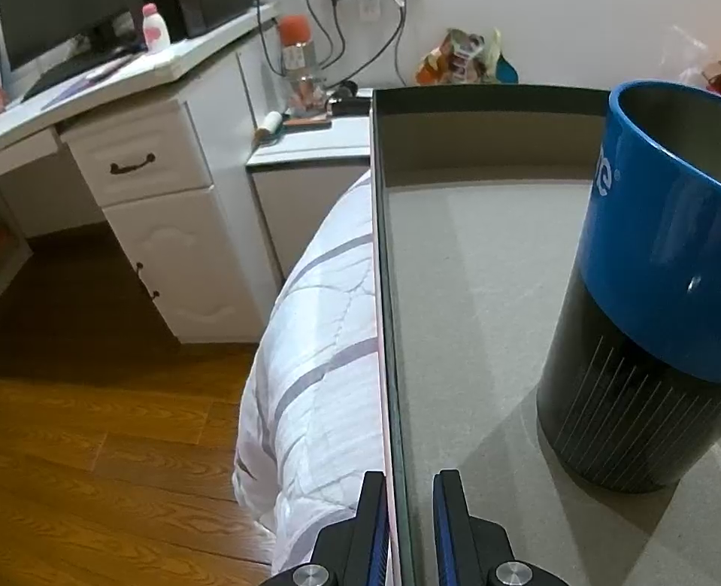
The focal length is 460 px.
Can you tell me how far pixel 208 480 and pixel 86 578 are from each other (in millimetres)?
392

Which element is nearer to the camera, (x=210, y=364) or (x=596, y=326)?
(x=596, y=326)

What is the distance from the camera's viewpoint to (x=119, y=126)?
73.7cm

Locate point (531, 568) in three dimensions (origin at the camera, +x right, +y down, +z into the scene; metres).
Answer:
(0.031, 0.050, 0.069)

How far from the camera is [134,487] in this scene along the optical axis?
0.902 meters

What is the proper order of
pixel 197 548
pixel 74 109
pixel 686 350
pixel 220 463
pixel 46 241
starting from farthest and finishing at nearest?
pixel 46 241
pixel 220 463
pixel 197 548
pixel 74 109
pixel 686 350

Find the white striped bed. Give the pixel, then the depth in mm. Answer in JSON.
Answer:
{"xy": [307, 353], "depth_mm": 193}

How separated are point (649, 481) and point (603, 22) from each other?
3.867ft

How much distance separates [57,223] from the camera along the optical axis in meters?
1.712

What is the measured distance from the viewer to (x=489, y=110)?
0.249 metres

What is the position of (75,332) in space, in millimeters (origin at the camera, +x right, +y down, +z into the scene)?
(-944, 93, 1322)

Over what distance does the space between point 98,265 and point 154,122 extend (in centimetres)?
105.2

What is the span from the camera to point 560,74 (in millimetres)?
1018

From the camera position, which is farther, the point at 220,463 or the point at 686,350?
the point at 220,463

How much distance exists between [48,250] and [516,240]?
2158 mm

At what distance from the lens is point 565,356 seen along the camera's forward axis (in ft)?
0.377

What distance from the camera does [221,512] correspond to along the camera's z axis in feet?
2.748

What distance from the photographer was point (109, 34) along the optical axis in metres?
0.988
